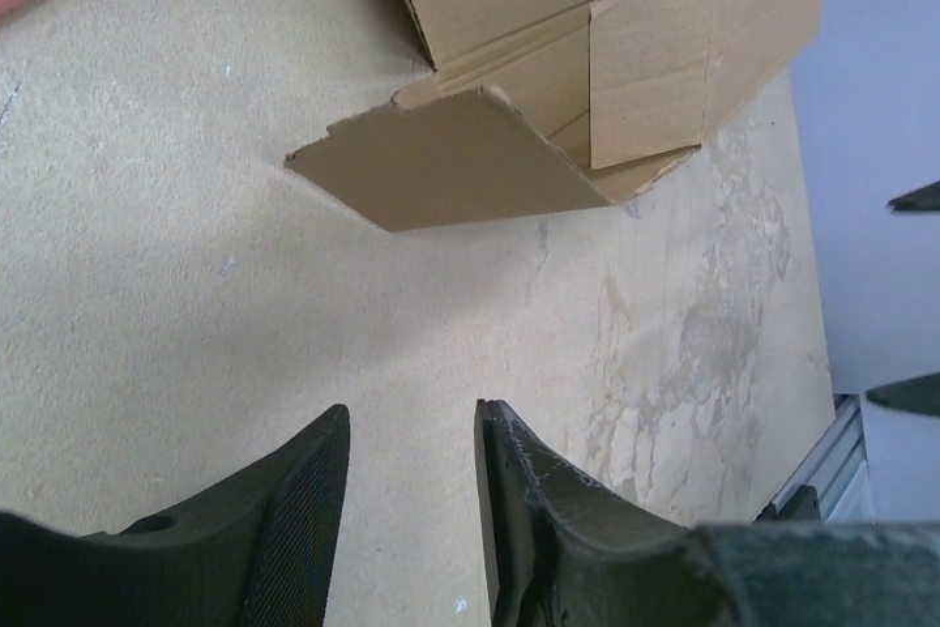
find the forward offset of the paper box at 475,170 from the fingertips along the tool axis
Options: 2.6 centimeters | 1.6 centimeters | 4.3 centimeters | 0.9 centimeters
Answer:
4.3 centimeters
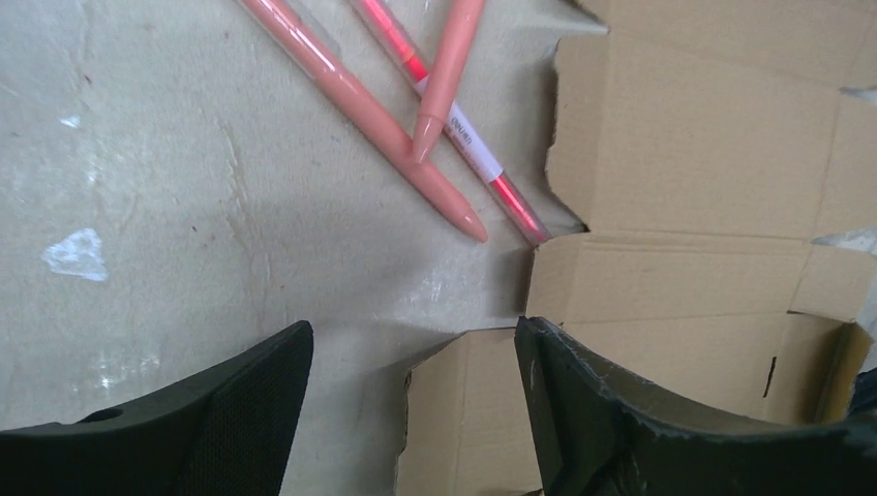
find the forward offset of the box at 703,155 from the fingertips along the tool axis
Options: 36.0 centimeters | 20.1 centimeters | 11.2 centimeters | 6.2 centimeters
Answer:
11.2 centimeters
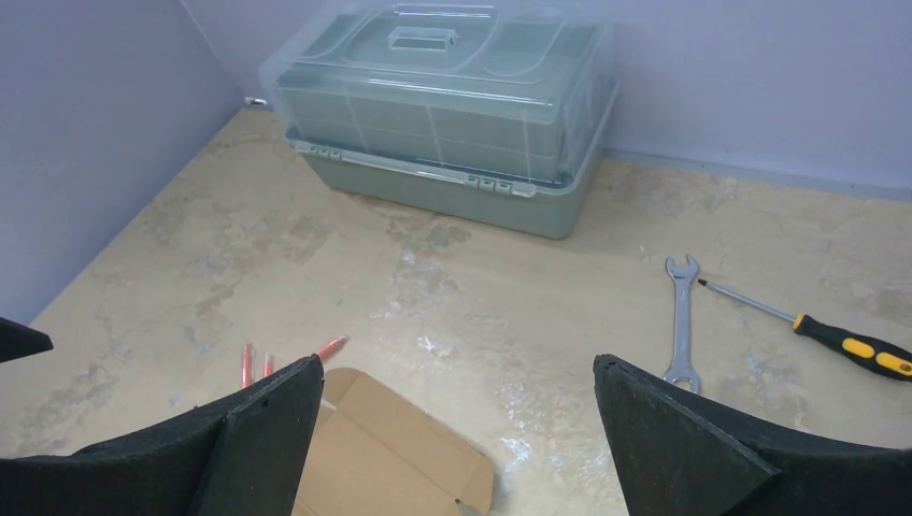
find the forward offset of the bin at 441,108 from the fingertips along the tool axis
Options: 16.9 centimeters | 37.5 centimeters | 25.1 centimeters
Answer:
37.5 centimeters
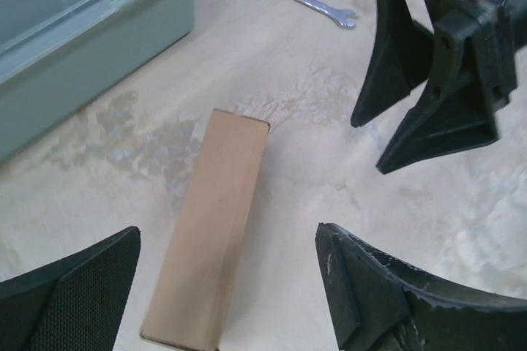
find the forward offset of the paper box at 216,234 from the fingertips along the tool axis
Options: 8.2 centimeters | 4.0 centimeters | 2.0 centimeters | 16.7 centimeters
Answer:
4.0 centimeters
